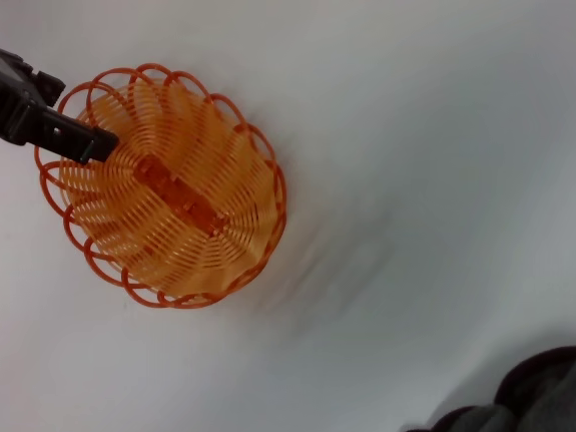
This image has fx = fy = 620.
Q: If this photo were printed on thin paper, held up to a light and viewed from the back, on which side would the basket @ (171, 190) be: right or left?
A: right
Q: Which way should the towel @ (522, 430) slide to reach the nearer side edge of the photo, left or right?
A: right
